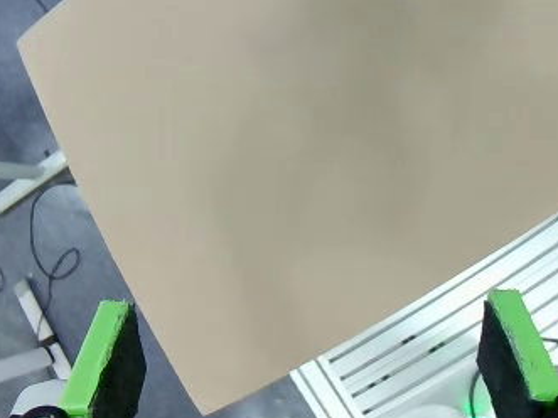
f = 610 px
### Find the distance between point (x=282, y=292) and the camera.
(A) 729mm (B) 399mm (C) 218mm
A

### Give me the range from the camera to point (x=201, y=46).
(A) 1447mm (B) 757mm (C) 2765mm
B

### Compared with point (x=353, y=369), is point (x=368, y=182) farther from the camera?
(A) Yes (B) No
B

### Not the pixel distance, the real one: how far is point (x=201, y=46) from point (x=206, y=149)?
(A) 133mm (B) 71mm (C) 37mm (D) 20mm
A

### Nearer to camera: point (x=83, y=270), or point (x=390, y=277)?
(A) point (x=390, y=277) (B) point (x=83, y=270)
A

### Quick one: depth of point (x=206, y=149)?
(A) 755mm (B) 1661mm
A

